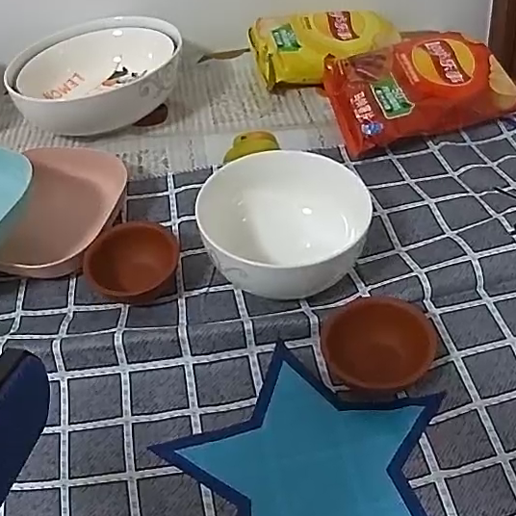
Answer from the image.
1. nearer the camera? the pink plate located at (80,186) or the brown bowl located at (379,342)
The brown bowl.
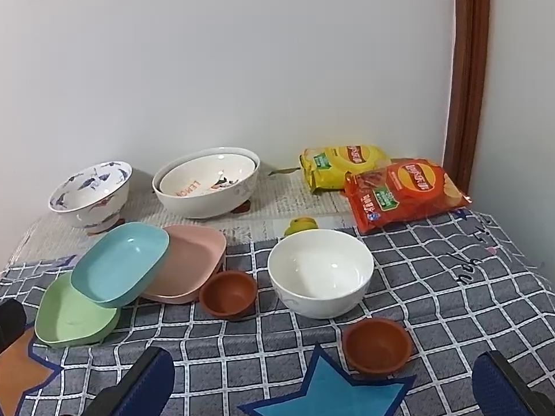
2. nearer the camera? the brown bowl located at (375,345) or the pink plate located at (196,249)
The brown bowl.
